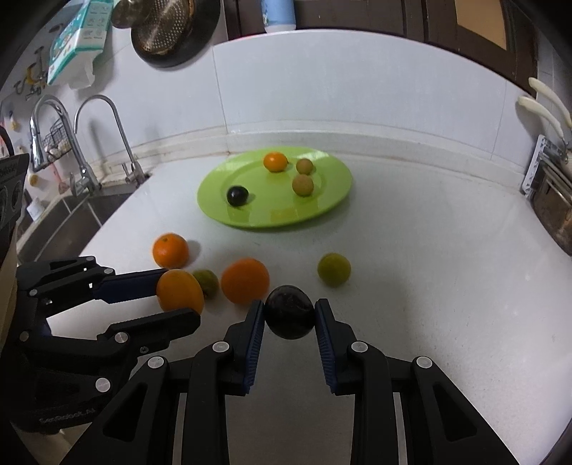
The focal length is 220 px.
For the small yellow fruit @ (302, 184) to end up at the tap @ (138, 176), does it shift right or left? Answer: left
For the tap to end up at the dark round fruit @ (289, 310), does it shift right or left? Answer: right
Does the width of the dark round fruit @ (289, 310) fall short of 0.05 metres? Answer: Yep
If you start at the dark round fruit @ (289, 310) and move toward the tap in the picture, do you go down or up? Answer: up
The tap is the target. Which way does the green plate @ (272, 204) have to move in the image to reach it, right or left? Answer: left
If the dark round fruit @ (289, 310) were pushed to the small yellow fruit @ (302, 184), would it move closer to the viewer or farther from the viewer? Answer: farther
